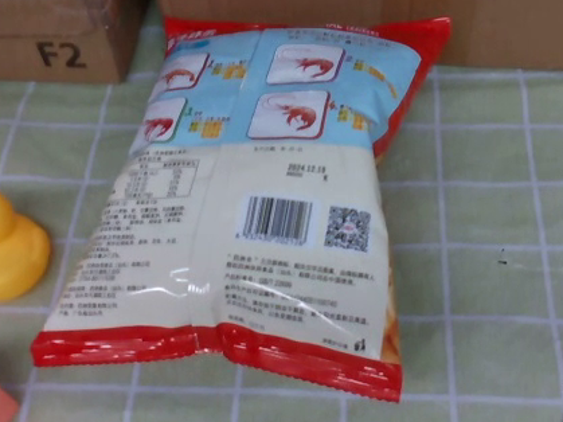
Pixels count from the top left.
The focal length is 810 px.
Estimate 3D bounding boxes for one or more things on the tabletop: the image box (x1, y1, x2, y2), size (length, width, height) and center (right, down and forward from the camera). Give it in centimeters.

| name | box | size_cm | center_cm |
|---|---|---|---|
| snack bag | [32, 19, 450, 400] | [20.8, 15.2, 7.2] | [-0.9, -1.8, 39.5] |

